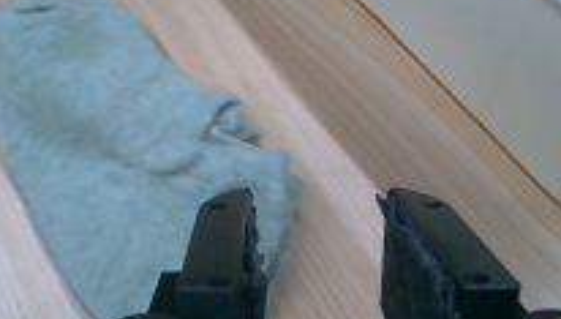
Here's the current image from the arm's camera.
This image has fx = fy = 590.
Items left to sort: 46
**In this picture, how far from the camera is point (401, 58), in inches?**
9 in

**Is point (115, 252) nearer than 15 in to the camera or not?**
Yes

**Is the distance from the camera to point (142, 4) smaller than the distance from the camera to point (480, 17)?**
No

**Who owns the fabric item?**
Can't tell from the photo

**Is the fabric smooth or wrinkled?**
The fabric is wrinkled, with a raised fold near one end.

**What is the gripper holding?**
Nothing

**checking depth order, the sock @ (115, 156) or point (518, 9) nearer the camera?**
Point (518, 9)

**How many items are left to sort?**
There are 46 items left to sort.

